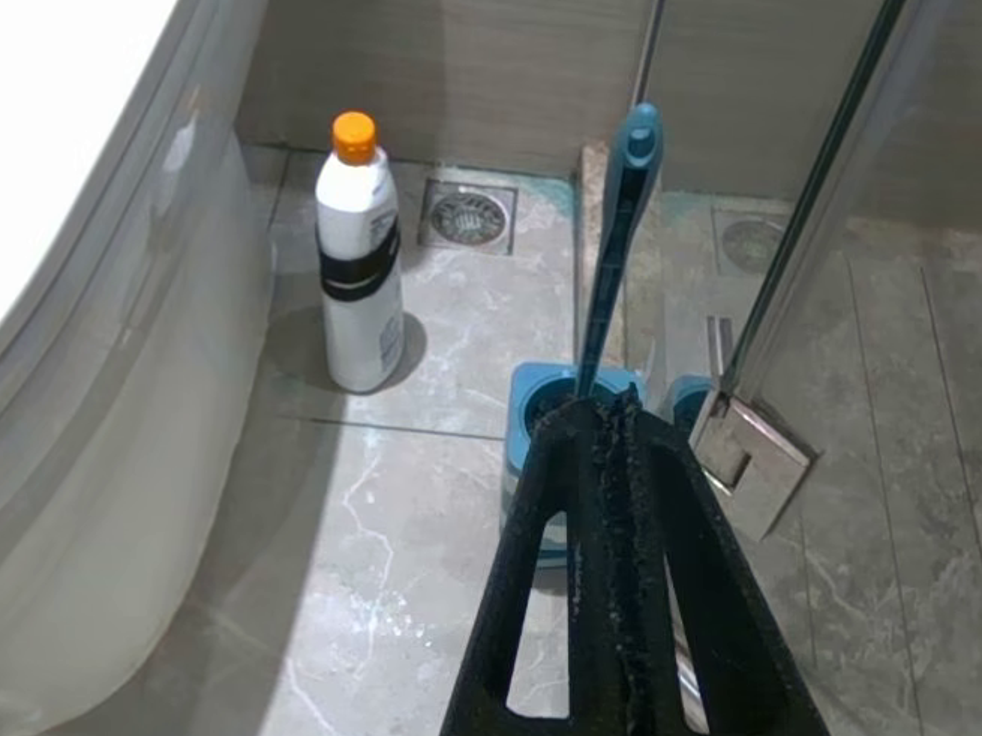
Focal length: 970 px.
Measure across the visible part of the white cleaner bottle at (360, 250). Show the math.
Physical size: about 6.7 cm
Edge pixels: (319, 253), (398, 249)
Apparent size = sqrt((398 - 319)^2 + (253 - 249)^2) = 79 px
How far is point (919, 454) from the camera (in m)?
0.46
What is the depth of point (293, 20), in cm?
95.3
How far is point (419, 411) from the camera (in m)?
0.92
